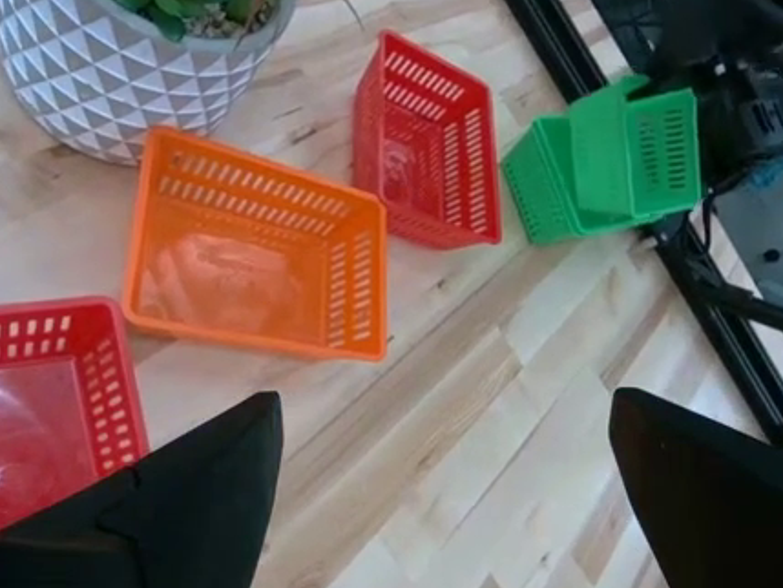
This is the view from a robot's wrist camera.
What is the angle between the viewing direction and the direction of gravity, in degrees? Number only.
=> 40
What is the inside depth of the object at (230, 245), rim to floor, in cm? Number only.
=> 5.6
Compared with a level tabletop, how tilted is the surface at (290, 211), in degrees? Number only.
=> 80
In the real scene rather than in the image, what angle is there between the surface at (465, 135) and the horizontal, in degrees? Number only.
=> 81
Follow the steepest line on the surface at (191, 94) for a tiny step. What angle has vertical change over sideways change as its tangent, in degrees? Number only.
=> 88
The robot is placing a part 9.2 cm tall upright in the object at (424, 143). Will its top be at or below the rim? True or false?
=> false
